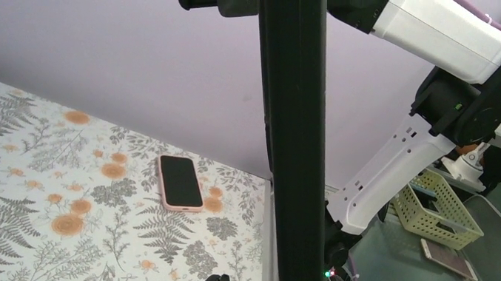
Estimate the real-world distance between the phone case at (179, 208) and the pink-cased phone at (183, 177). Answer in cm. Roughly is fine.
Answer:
They're about 8cm apart.
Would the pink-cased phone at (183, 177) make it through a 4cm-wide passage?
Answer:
No
